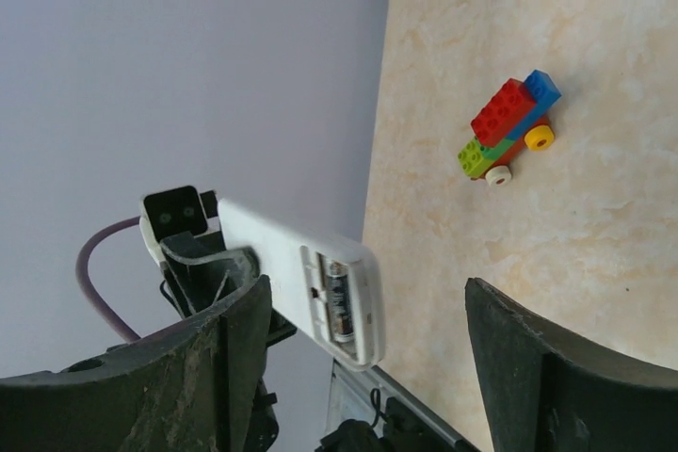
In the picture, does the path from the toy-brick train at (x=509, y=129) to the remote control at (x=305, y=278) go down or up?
Down.
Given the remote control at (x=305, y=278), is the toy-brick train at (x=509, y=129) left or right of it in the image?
Right.
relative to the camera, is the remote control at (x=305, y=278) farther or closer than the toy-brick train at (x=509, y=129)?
Closer.
